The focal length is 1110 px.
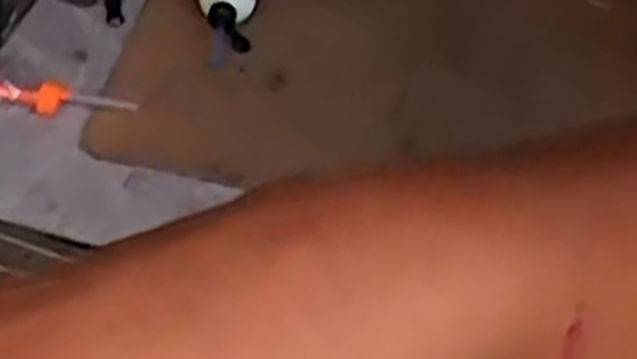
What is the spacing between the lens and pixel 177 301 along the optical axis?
0.175 meters

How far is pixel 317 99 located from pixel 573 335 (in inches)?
36.55

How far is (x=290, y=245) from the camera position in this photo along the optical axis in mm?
182

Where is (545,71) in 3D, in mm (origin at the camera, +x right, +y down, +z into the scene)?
(244, -117, 1227)

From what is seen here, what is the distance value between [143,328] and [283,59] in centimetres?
102.3

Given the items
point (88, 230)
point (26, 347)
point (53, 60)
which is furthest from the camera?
point (53, 60)

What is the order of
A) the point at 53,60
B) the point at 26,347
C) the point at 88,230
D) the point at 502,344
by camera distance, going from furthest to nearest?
the point at 53,60
the point at 88,230
the point at 502,344
the point at 26,347

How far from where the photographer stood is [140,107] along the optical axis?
108.1 centimetres

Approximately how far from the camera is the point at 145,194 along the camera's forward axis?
3.399 feet

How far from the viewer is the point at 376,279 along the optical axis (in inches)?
7.08

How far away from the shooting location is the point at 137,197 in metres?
1.031

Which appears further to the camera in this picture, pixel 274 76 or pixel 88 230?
pixel 274 76

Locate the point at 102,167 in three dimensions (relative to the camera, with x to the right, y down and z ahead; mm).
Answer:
(-203, -11, 1030)

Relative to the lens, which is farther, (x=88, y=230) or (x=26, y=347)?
(x=88, y=230)

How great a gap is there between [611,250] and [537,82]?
1022mm

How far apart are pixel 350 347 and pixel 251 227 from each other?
0.027 metres

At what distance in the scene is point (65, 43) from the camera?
3.921 ft

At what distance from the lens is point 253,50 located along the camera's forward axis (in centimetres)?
120.6

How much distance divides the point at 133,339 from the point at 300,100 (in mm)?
985

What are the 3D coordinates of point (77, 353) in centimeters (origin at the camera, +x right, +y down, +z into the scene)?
(-3.7, 2.7, 16.8)

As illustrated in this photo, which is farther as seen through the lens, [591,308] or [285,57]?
[285,57]

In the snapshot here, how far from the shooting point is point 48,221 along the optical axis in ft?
3.260
